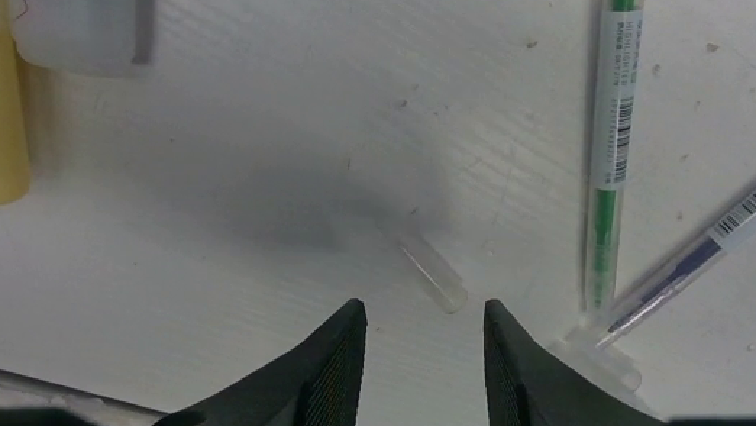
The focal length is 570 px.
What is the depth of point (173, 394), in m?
0.187
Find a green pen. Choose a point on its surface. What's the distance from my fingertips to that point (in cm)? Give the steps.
Where the fingertips would meet: at (416, 342), depth ≈ 14.8 cm
Green pen: at (617, 52), depth ≈ 14.1 cm
Ahead = object depth - fingertip depth = 14.1 - 14.8 = -0.7 cm
Right of the fingertips ≈ 5.1 cm
Down from the fingertips ≈ -7.4 cm
Distance = √(ahead² + right² + down²) = √((-0.7)² + 5.1² + (-7.4)²) = 9.0 cm
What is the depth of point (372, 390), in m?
0.199
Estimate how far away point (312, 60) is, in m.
0.137
